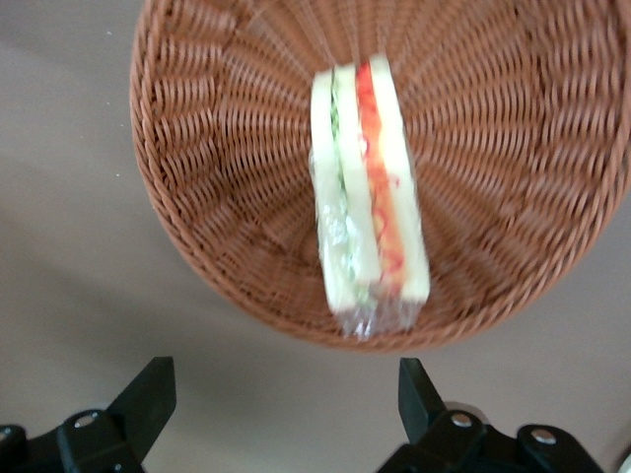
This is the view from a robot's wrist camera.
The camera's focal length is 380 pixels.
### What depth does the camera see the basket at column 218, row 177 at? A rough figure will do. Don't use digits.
Eleven inches.

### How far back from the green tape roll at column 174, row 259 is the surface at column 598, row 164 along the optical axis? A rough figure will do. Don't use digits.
No green tape roll visible.

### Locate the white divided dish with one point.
Can't see any white divided dish.

